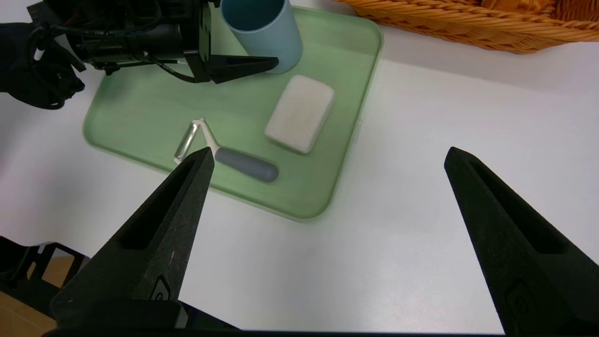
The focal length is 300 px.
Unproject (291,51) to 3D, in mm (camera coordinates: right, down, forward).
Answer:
(-13, -145, 368)

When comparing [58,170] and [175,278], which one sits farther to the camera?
[58,170]

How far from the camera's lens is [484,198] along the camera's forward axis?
0.092m

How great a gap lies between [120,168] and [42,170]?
136 millimetres

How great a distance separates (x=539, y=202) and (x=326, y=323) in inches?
10.42

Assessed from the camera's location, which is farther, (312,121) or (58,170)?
(58,170)

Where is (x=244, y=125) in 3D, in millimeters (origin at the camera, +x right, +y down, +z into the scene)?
(-77, -59, 402)

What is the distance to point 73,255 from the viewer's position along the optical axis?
535mm

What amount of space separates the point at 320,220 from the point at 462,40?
0.902ft

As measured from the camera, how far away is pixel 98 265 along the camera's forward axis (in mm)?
68

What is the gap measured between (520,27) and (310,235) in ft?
0.966

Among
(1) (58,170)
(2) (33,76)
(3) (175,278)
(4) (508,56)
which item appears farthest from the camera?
(1) (58,170)

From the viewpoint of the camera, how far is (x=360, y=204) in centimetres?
35.6

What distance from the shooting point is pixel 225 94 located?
416 mm

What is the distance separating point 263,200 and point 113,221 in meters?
0.215

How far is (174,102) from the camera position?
1.406ft

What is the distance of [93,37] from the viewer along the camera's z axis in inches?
11.84

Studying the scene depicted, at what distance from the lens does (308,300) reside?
34.7 cm

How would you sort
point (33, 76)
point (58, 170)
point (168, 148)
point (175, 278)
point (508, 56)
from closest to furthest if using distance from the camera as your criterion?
1. point (175, 278)
2. point (33, 76)
3. point (508, 56)
4. point (168, 148)
5. point (58, 170)

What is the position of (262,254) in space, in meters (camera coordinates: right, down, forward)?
(-0.047, 0.101, 0.366)

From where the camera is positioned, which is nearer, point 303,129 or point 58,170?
point 303,129

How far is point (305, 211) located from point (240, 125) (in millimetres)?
143

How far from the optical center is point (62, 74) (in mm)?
337
